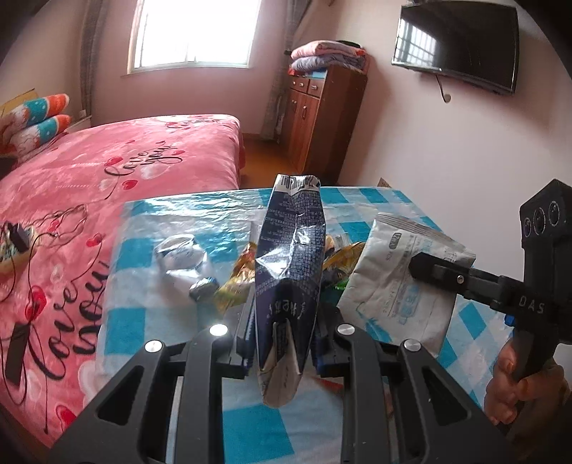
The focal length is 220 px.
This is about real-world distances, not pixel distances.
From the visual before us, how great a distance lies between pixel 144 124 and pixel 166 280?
51.91 inches

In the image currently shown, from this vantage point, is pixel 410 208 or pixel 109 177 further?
pixel 109 177

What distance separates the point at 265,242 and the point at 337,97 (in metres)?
1.498

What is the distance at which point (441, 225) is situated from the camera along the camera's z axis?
30.34 inches

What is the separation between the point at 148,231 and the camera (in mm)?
271

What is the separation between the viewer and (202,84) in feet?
6.034

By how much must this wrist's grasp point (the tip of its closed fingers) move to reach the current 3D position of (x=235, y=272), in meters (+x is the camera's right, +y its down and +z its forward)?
(-0.046, 0.003, 0.077)

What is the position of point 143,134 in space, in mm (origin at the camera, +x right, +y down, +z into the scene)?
(-720, -514, 885)

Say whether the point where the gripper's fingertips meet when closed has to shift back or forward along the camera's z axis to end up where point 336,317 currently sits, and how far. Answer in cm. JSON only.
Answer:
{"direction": "back", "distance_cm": 4.4}

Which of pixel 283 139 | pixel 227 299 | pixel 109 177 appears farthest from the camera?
pixel 283 139

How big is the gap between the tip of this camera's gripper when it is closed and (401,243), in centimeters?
9.3

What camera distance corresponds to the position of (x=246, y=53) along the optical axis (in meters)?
1.757

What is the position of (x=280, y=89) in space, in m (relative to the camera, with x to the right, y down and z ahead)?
(-0.023, -1.547, 1.989)

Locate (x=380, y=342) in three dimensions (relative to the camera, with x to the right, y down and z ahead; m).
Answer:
(0.039, 0.043, 0.073)

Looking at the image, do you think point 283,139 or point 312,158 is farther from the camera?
point 283,139

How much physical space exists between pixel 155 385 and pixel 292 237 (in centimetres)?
8.8

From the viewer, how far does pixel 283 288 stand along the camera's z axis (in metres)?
0.083

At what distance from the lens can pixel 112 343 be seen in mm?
148

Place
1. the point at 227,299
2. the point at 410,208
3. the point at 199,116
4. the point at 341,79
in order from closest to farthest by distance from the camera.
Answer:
1. the point at 227,299
2. the point at 410,208
3. the point at 341,79
4. the point at 199,116

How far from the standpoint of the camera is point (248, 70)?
6.071 ft

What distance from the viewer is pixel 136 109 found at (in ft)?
5.788

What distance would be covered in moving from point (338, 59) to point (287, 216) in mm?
1506

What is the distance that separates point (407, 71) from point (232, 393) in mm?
1405

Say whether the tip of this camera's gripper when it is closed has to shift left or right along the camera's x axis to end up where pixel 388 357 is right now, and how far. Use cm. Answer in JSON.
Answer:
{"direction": "right", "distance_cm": 3.9}

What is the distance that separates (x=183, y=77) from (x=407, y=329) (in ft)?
8.603

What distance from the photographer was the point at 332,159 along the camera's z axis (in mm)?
1566

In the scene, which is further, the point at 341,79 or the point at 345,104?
the point at 345,104
